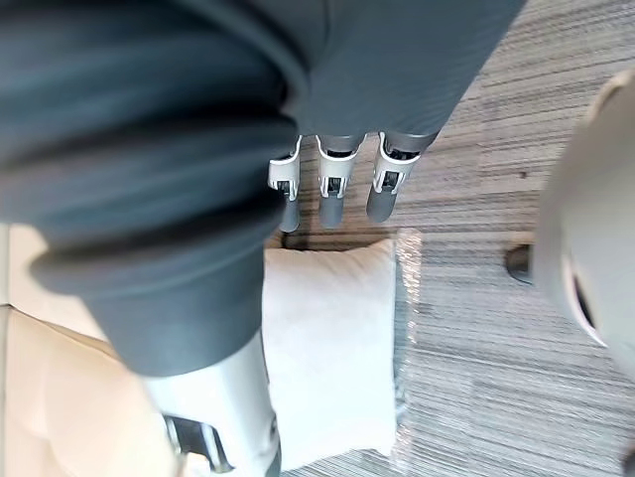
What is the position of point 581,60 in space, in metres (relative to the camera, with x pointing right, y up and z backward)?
(0.439, 0.310, -0.477)

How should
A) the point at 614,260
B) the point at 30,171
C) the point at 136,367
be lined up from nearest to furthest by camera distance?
the point at 30,171, the point at 136,367, the point at 614,260

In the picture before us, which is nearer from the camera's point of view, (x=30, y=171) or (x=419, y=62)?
(x=30, y=171)

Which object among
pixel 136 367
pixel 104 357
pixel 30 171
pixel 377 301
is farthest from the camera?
pixel 377 301

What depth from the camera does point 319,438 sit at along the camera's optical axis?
1.646ft

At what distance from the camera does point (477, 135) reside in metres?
0.552

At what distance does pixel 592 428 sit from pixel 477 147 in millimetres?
500

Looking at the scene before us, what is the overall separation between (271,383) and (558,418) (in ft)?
1.562

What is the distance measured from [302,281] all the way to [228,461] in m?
0.407

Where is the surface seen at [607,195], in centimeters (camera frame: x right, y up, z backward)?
(13.7, 2.6, -13.8)

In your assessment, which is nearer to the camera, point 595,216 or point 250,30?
point 250,30

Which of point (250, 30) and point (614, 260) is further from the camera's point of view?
point (614, 260)

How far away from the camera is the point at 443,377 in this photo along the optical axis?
578 mm

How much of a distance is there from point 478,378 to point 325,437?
0.297m

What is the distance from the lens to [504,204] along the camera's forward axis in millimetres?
531

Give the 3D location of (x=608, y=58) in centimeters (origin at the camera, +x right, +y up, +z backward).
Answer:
(47.0, 30.5, -45.9)

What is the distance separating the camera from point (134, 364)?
0.207 feet

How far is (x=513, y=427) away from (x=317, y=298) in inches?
16.37

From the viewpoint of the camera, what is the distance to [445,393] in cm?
57.4

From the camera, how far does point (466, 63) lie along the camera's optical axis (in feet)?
0.228

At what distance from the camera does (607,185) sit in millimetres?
138

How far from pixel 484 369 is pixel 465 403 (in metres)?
0.076

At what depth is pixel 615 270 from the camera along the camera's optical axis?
0.140 m
